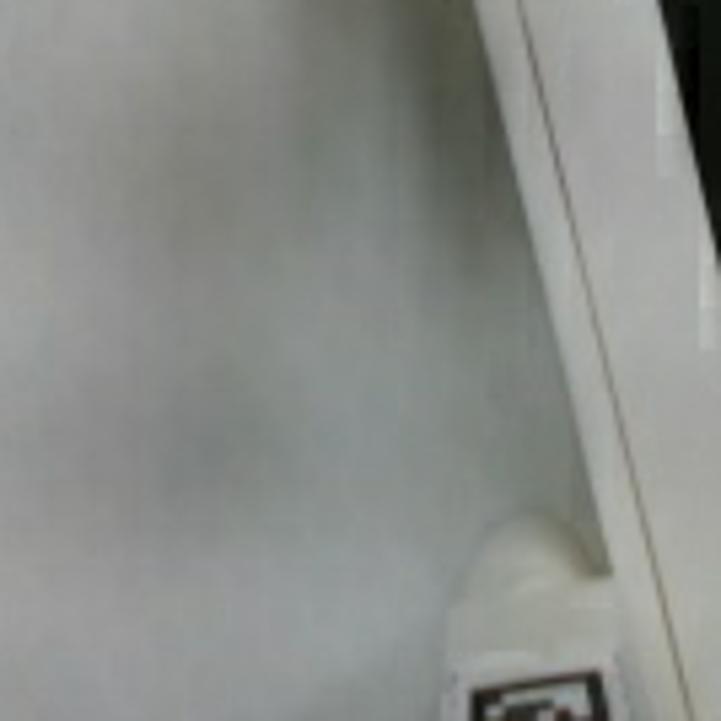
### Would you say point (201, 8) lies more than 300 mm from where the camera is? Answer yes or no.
no

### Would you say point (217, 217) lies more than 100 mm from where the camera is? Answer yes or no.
yes

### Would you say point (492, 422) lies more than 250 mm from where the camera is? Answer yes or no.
no

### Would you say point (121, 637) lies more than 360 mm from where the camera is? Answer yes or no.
no

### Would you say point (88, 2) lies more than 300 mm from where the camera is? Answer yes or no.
no

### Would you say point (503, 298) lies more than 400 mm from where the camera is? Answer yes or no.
no

